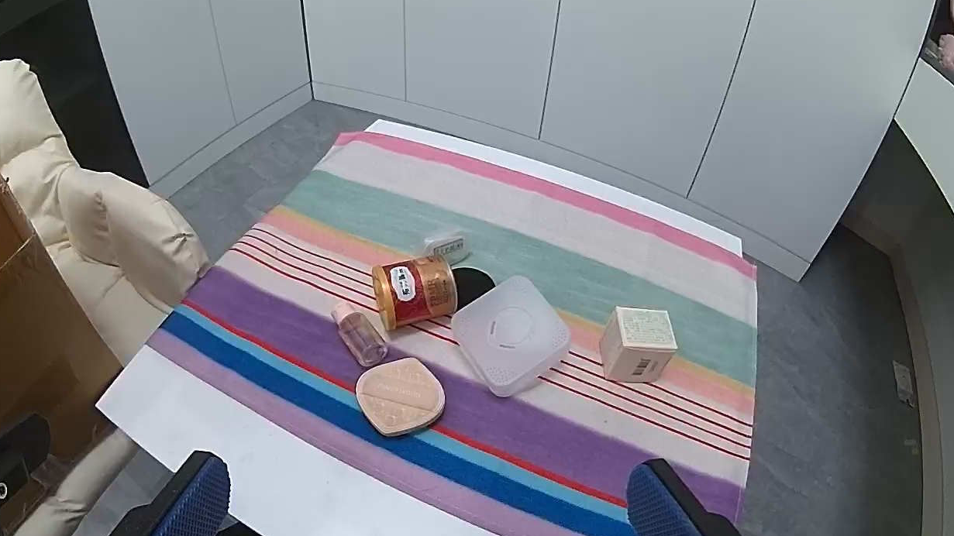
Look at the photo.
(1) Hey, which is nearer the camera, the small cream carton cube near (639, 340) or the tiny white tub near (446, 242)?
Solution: small cream carton cube
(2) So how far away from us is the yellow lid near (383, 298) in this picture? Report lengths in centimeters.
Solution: 39.5
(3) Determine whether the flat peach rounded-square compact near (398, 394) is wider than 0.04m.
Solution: Yes.
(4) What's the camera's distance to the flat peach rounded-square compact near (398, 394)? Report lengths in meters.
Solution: 0.366
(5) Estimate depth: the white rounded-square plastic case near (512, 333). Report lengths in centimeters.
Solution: 38.0
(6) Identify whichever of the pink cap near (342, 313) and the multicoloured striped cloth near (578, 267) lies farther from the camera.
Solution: multicoloured striped cloth
